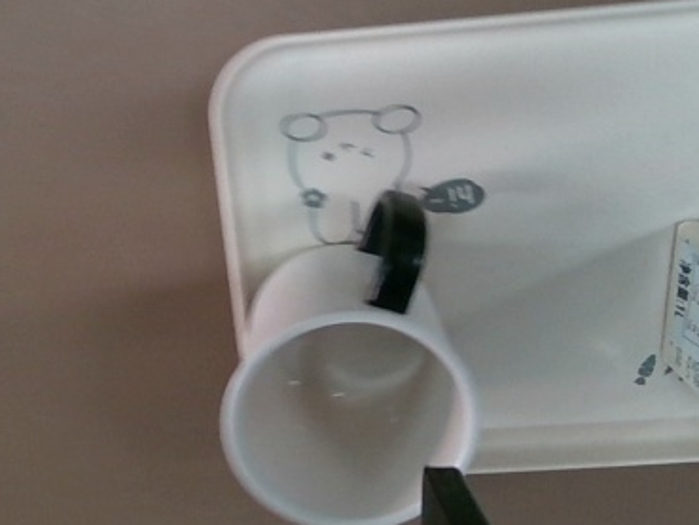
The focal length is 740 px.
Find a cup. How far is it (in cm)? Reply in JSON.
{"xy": [349, 395], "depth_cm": 36.1}
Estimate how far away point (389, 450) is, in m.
0.328
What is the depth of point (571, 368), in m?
0.353
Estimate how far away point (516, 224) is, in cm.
33.3
